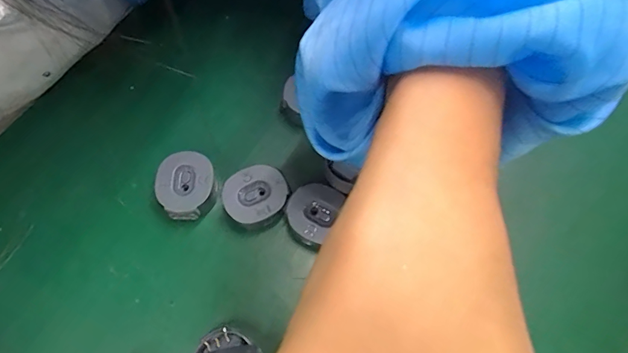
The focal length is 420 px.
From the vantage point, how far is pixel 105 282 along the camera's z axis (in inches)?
7.04

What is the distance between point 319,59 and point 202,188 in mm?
93

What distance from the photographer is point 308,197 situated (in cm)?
18.1

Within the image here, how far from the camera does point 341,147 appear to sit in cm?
14.2

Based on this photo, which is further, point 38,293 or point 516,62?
point 38,293

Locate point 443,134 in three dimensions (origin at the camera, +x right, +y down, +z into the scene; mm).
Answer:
(29, -10, 94)

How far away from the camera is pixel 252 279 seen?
0.18 metres

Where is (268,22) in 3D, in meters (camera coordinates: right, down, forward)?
(-0.024, -0.081, 0.219)

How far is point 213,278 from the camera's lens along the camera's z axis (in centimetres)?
18.1

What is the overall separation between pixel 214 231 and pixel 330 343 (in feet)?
0.39

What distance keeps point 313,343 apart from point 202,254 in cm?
11.5

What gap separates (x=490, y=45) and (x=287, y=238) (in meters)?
0.12

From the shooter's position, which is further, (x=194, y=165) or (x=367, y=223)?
(x=194, y=165)

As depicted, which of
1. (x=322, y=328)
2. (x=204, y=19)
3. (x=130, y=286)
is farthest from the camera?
(x=204, y=19)

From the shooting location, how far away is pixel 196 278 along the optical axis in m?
0.18

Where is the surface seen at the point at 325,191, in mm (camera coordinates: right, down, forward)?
(5, 6, 182)

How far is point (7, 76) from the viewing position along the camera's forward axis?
0.18 metres

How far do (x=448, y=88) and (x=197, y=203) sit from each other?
4.71 inches

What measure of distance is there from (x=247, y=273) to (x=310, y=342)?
4.13 inches

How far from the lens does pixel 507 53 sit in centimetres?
9.6

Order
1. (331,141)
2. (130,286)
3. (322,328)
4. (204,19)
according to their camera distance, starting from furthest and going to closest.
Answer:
(204,19), (130,286), (331,141), (322,328)

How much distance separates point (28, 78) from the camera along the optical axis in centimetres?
19.1
